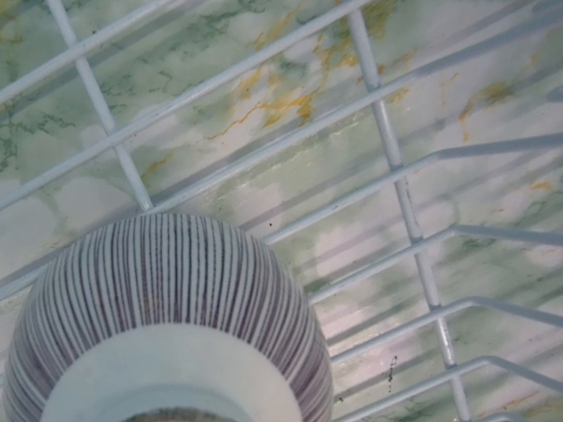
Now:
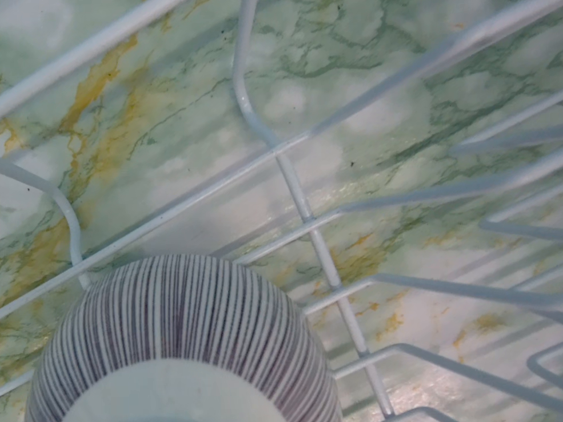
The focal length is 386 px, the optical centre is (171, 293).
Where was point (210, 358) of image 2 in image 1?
moved
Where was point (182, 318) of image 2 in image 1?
moved
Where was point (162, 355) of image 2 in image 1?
moved
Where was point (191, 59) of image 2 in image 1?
out of view
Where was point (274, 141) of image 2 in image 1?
out of view
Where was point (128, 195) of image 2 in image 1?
out of view
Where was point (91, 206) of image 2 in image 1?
out of view
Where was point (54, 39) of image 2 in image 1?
out of view
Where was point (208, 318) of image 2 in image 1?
moved
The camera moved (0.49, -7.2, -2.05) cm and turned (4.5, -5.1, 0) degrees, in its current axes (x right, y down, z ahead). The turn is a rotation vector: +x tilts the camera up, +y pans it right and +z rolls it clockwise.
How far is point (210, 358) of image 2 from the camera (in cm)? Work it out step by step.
Same point in image 1: it moved, so can't triangulate
Depth by eye ≈ 9.2 cm
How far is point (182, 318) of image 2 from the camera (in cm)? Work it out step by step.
Same point in image 1: it moved, so can't triangulate
Depth by eye ≈ 9.6 cm
